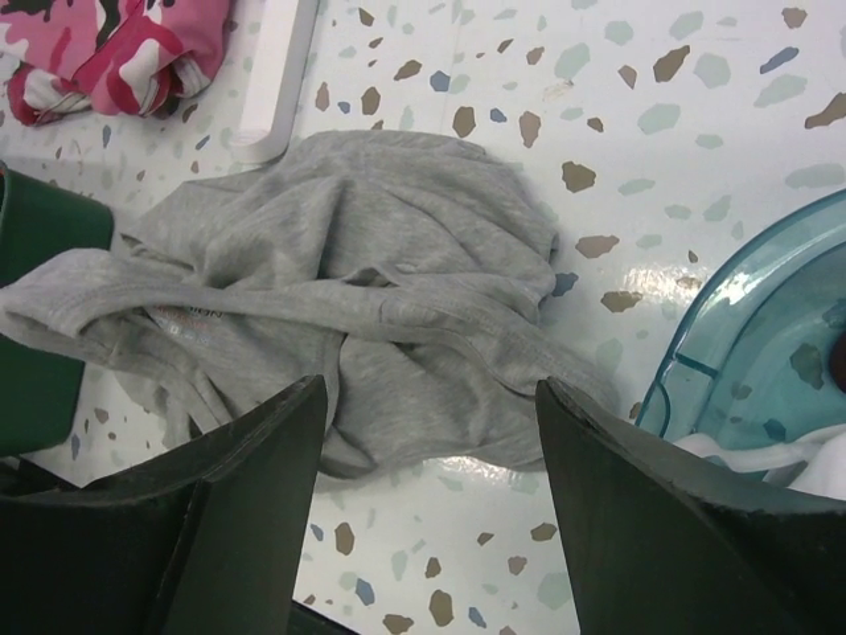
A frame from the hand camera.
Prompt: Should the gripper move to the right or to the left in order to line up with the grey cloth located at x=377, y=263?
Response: Left

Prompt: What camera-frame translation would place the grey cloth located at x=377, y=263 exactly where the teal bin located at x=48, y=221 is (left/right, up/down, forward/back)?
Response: 0.265 m to the left, 0.047 m up, 0.116 m forward

